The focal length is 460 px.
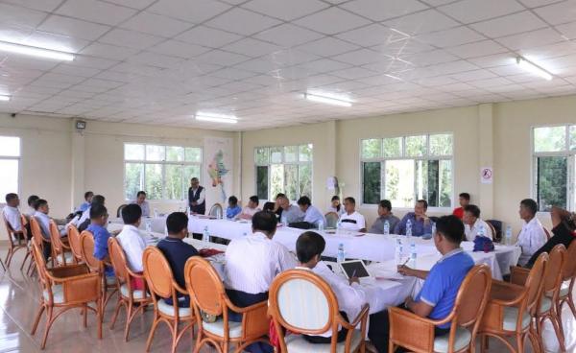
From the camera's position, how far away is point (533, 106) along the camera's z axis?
8062mm

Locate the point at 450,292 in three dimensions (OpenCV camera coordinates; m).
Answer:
(0.91, 0.65, 2.55)

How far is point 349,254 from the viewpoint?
17.5 ft

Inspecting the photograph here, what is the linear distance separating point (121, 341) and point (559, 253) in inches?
140

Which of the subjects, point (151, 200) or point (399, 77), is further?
point (151, 200)

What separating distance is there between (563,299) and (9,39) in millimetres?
5962

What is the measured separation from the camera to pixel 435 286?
8.40 ft

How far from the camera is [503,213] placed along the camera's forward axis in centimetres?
841

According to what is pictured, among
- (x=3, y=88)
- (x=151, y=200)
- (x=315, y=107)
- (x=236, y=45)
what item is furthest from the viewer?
(x=151, y=200)

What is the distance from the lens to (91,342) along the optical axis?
152 inches

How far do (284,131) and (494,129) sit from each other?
556 centimetres

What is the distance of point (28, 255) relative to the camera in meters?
7.17

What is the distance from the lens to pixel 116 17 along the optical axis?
4.15 m

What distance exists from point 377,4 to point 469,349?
274 centimetres

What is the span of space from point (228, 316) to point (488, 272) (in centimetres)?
156

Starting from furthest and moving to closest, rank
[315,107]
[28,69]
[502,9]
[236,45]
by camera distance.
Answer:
[315,107], [28,69], [236,45], [502,9]

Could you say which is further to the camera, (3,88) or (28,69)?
(3,88)

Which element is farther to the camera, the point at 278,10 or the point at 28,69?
the point at 28,69

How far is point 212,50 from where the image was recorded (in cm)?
519

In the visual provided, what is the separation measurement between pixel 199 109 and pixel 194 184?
5.22ft

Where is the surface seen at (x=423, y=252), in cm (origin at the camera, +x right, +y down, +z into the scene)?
(140, 79, 470)

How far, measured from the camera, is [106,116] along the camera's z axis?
34.3ft

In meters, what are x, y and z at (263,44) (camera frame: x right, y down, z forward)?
(-0.27, -1.44, 4.96)
